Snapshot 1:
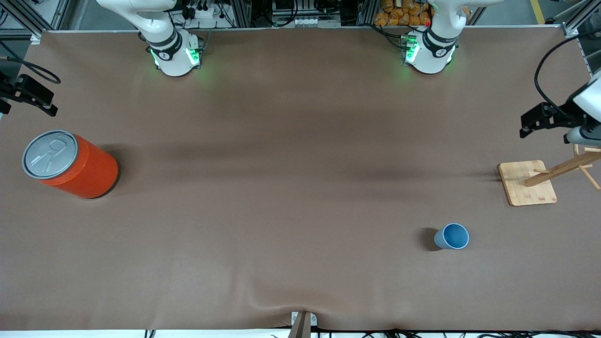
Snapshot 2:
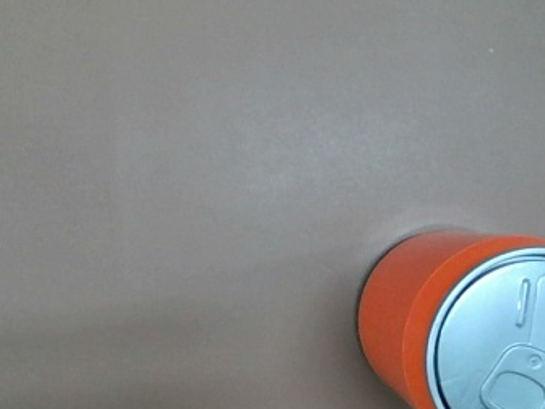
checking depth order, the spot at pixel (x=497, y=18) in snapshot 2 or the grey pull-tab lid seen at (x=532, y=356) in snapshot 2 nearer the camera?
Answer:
The grey pull-tab lid seen at (x=532, y=356) in snapshot 2
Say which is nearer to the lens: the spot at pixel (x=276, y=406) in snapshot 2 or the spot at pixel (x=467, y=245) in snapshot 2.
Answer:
The spot at pixel (x=467, y=245) in snapshot 2
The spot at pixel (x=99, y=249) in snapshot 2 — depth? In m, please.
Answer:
About 0.633 m
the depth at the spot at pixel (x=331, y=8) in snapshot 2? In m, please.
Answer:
About 0.656 m
